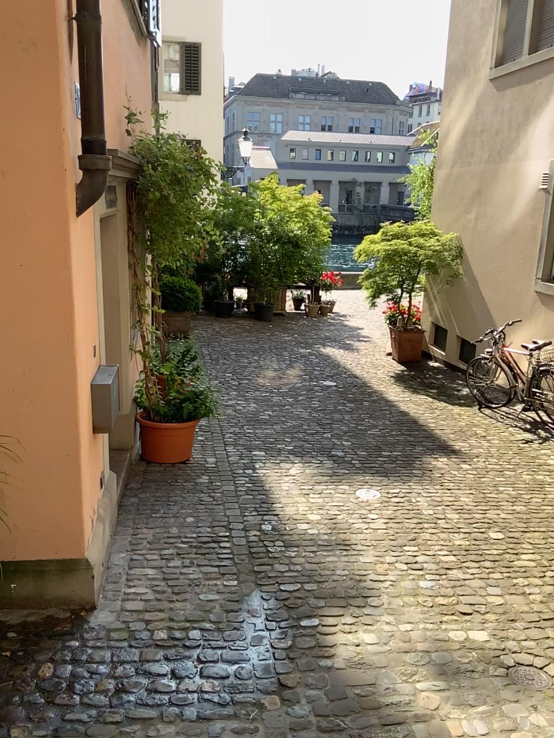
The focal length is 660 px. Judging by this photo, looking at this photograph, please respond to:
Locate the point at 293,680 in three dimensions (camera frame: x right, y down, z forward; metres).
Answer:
(0.07, 1.37, 2.90)

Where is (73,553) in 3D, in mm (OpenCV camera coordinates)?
(-1030, 936, 3356)

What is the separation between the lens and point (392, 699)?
9.18ft

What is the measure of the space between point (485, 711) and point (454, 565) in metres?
1.27

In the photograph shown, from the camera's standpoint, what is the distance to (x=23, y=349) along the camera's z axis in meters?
3.01

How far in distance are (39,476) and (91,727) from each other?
3.75 feet

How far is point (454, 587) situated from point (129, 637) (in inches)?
70.5

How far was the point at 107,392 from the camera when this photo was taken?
12.8 ft

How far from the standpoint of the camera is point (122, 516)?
14.5 feet

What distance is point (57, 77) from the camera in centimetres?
271

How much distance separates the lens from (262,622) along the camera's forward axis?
3303mm

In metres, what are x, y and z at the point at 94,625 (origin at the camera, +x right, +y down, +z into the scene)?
(-0.88, 1.24, 3.20)

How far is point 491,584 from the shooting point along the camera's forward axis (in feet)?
12.3

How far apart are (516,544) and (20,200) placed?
353cm

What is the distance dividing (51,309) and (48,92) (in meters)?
0.90

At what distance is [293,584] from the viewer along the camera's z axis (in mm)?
3678

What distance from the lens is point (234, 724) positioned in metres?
2.63

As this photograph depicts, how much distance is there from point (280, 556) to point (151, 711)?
56.4 inches
